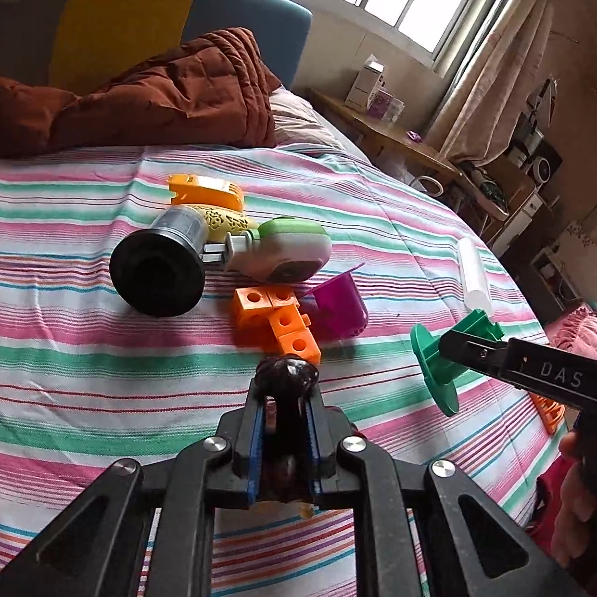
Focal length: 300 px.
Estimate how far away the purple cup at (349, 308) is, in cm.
21.4
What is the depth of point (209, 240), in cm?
21.2
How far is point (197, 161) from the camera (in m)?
0.294
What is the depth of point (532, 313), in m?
0.430
